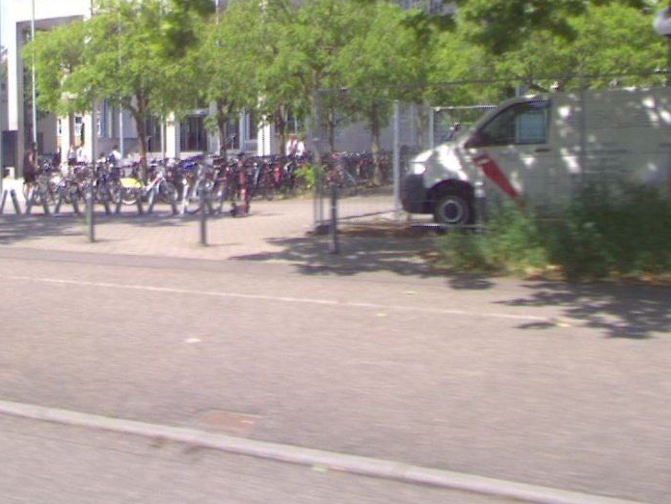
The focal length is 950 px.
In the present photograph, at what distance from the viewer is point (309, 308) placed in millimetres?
7998

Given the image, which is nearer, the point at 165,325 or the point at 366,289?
the point at 165,325

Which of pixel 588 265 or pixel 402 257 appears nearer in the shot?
pixel 588 265

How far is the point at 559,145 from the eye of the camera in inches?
531

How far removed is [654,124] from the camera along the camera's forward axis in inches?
521

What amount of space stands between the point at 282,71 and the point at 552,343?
687 inches

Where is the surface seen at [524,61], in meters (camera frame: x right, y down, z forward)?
(5.17, -5.17, 27.99)

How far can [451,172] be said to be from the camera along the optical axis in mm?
13891

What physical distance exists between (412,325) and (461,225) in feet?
14.0

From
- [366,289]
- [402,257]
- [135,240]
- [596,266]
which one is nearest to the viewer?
[366,289]

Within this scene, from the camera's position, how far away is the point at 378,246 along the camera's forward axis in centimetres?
1166

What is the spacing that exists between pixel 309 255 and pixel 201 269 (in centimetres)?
148

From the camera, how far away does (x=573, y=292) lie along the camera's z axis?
8853 millimetres

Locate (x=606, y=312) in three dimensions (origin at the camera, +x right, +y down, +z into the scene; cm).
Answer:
(202, 42, 800)

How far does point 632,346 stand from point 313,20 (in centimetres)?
1947

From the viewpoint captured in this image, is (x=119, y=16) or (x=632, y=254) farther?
(x=119, y=16)

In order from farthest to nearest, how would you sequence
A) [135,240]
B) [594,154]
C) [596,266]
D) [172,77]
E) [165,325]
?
1. [172,77]
2. [594,154]
3. [135,240]
4. [596,266]
5. [165,325]

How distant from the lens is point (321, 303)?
8.15m

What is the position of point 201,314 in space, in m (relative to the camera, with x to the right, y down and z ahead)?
(-1.08, 0.49, 7.67)

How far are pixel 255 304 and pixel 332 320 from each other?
2.88 feet

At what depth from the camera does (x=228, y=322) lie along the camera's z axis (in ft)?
24.0

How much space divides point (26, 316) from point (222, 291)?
6.30ft

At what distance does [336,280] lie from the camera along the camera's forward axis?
30.8ft
